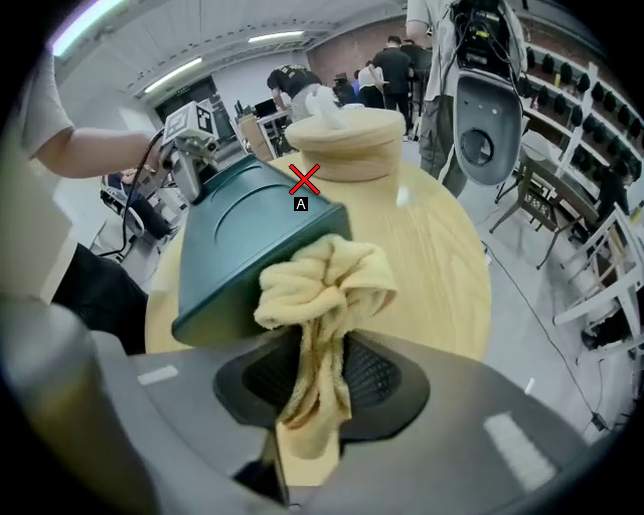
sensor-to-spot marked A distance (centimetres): 28.6
